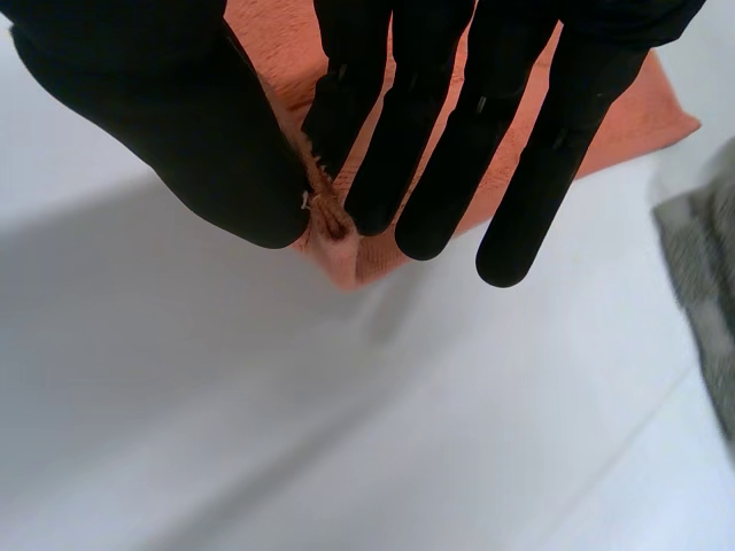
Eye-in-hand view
### Could you estimate how far the surface at column 365, row 473 is from the camera? Give it in cm. Round it.
Around 18 cm.

### Tell me the distance between the camera and the surface at column 169, row 262. Give it in cm. Round it.
Around 17 cm.

### Depth reading at the surface at column 472, row 410? Give it in cm. Round it.
Around 21 cm.

### quick check: the surface at column 624, row 193 or the surface at column 261, row 55 closer to cam?
The surface at column 261, row 55.

### Estimate depth: the surface at column 474, row 532. Give it in cm. Round it.
Around 20 cm.

### Could you work out the distance between the surface at column 261, row 55 and the surface at column 169, row 262? Give it in cm. Round it.
Around 10 cm.

### Please estimate how far the surface at column 438, row 416 lies from the surface at column 472, row 410. Give it in cm. Round it.
Around 2 cm.

### Estimate the distance between the camera and the surface at column 438, row 416. Give it in cm. Round it.
Around 20 cm.

